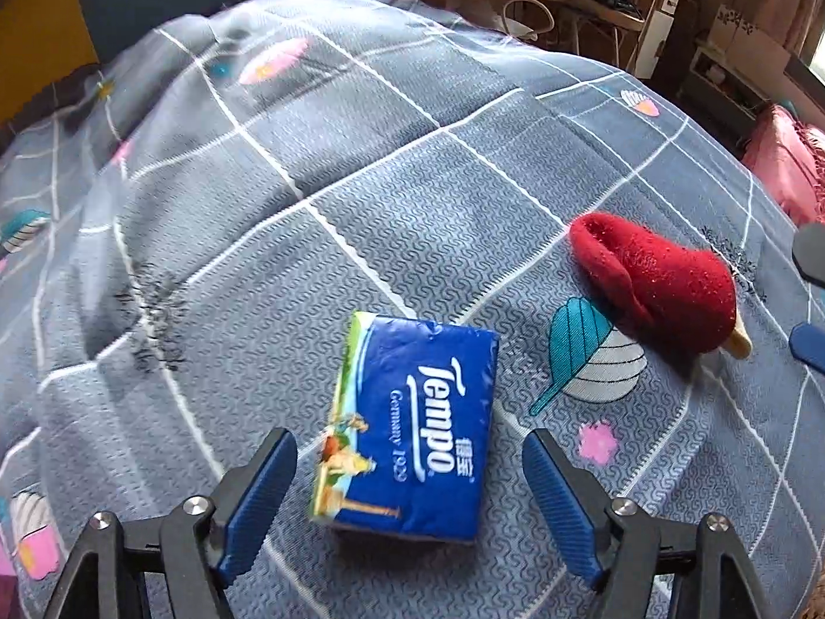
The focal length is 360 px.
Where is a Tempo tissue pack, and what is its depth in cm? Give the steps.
Location: (402, 465)
Opposite edges: (330, 416), (487, 439)
Size in the image = sqrt((487 - 330)^2 + (439 - 416)^2) = 159 px
True size: about 5.1 cm
Distance from the camera = focal length * true size / size in the image = 360 * 5.1 / 159 = 11.5 cm
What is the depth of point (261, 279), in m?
0.161
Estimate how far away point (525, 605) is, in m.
0.103
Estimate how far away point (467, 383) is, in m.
0.116
